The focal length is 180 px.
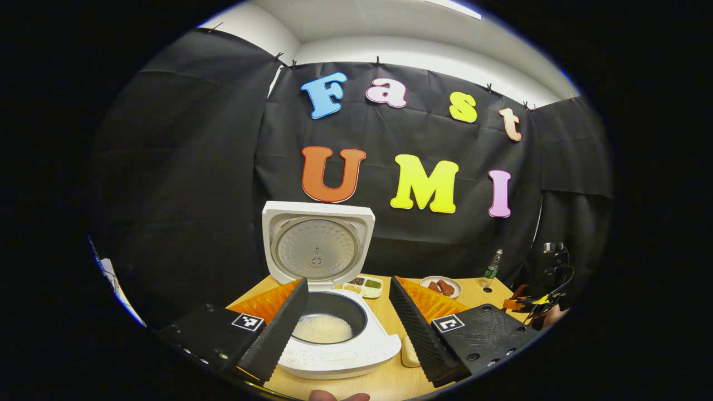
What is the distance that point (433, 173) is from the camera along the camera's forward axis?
2.615 ft

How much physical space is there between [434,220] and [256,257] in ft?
3.159

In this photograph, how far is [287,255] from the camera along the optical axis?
35.6 centimetres

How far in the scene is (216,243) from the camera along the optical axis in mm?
605

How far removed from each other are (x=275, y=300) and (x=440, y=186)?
2.822 ft

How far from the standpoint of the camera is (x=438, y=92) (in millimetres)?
744

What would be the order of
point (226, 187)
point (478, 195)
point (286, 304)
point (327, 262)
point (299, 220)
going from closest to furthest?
point (286, 304) < point (299, 220) < point (327, 262) < point (226, 187) < point (478, 195)

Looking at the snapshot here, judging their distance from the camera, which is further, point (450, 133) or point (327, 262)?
point (450, 133)

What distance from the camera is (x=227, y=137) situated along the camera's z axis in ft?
1.968

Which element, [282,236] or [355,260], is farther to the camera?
[355,260]

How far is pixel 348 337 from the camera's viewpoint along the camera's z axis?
12.21 inches

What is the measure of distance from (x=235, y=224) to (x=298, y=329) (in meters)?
0.627

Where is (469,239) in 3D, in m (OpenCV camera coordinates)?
(0.596, 0.218, 0.772)

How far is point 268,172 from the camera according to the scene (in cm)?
81.0

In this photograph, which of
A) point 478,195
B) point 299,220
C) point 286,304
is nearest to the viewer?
point 286,304

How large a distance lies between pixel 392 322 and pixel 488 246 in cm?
72.9

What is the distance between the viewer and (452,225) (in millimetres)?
789

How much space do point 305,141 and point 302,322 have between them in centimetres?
84.1

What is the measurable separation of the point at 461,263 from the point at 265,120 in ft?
4.506

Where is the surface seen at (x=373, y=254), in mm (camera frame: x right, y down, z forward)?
(90, 286, 828)

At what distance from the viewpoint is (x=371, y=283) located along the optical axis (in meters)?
0.653

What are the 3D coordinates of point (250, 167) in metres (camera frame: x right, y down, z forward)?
(-0.519, -0.199, 0.765)

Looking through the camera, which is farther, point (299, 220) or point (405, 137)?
point (405, 137)
